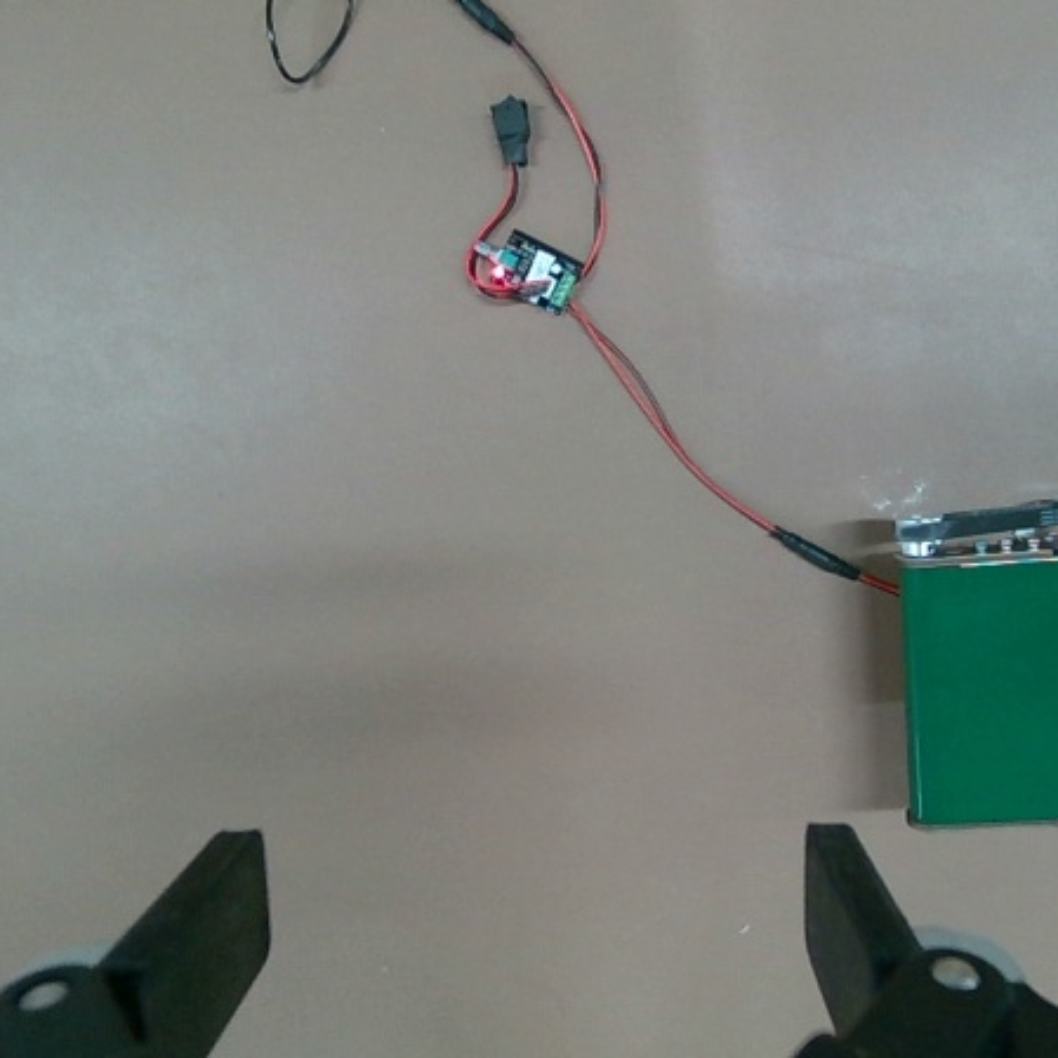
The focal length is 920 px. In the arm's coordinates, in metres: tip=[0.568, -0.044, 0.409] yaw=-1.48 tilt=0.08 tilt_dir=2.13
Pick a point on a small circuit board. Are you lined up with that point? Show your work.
Small circuit board: pixel (540, 269)
Spot straight below the gripper: (633, 517)
Offset right in the image ~ -0.053 m
Offset up in the image ~ 0.153 m
Image right, in the arm's axes = (cos(yaw), sin(yaw)) = (cos(-1.48), sin(-1.48)) = (0.091, -0.996)
Image up, in the arm's axes = (-sin(yaw), cos(yaw)) = (0.996, 0.091)
Move = offset right * image right + offset up * image up = -0.053 * (0.091, -0.996) + 0.153 * (0.996, 0.091) = (0.148, 0.067) m
Goal = tip + move = (0.568, -0.044) + (0.148, 0.067) = (0.716, 0.023) m
Length of the move = sqrt(0.148**2 + 0.067**2) = 0.162 m
Lined up (within 0.02 m)? 0.162 >= 0.02, so no
